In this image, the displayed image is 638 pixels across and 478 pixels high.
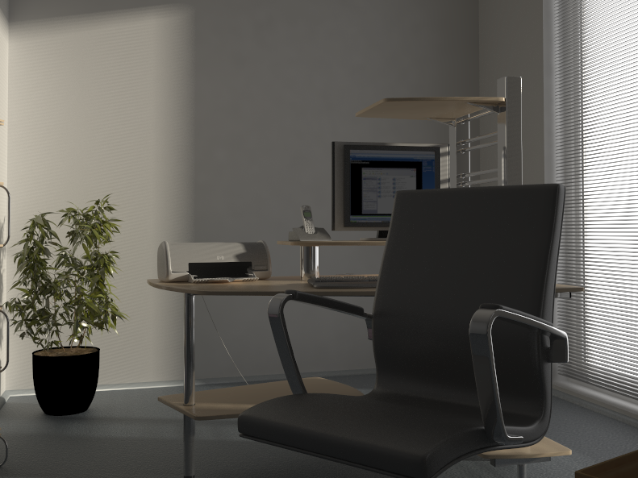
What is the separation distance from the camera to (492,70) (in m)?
4.72

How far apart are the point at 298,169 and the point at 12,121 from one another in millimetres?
1700

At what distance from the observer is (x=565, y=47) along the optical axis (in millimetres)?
4019

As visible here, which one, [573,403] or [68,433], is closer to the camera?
[68,433]

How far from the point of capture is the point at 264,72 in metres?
4.52

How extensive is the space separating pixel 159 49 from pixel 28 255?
59.3 inches

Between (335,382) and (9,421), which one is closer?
(335,382)

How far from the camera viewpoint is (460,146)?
10.9 feet

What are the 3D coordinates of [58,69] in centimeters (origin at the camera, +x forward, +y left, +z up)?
(421, 153, 99)

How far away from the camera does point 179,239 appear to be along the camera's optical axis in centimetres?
440

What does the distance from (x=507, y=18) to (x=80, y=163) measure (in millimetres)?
2806

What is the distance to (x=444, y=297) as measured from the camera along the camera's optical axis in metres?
1.81

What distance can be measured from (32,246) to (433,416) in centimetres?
272

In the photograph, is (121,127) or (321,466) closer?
(321,466)

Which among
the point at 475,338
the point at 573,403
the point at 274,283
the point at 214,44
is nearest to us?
the point at 475,338

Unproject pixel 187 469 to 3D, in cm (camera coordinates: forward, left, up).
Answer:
(271, 49, -86)

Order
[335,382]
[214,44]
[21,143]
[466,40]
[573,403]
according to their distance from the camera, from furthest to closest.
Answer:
[466,40], [214,44], [21,143], [573,403], [335,382]

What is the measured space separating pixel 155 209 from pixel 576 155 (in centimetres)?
252

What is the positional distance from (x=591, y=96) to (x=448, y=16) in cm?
139

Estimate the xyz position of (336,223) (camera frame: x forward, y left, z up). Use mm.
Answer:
(2994, -75, 65)

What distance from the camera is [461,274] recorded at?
1799mm

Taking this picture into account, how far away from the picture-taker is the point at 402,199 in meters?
2.00

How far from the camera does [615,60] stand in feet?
11.8
